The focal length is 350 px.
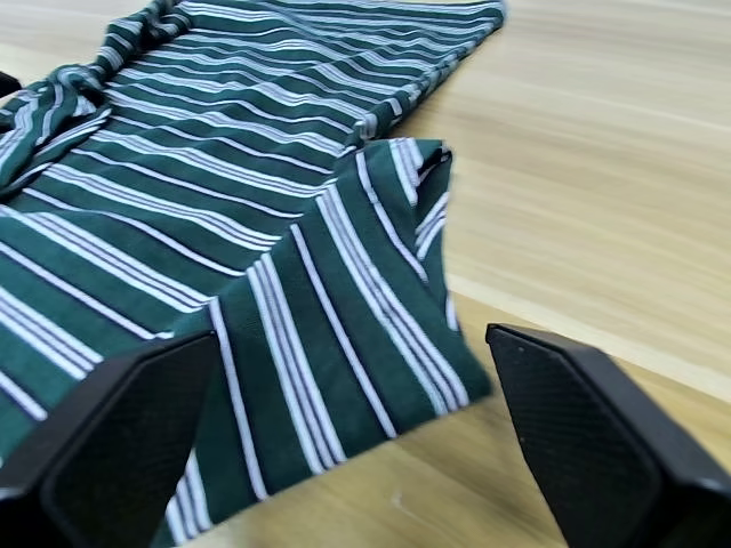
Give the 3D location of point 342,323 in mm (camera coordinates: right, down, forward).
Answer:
(-8, 11, 124)

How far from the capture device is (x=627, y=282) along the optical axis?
0.432 feet

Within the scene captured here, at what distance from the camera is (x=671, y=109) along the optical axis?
0.19 metres

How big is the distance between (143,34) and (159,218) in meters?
0.22

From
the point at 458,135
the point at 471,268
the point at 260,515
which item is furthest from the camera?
the point at 458,135

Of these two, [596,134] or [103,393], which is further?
[596,134]

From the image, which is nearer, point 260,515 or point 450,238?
point 260,515

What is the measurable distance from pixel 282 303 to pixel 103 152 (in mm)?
162

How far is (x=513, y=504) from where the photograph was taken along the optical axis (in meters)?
0.10

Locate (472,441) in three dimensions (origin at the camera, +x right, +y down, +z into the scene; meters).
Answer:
(0.033, 0.046, 0.108)

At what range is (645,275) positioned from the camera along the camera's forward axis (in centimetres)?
13.3

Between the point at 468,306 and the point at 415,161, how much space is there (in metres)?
0.07

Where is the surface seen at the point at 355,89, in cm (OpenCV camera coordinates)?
(-0.6, -12.7, 21.5)

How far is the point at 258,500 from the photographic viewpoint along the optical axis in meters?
0.10

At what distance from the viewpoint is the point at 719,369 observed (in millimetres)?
112

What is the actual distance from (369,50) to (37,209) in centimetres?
22.3

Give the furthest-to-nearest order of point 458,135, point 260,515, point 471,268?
1. point 458,135
2. point 471,268
3. point 260,515

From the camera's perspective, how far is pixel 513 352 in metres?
0.09

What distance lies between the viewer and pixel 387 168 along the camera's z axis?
149 mm

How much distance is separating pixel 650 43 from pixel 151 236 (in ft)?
1.06

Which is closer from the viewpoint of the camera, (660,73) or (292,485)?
(292,485)

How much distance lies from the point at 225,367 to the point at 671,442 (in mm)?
110

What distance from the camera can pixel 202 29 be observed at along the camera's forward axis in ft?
0.94
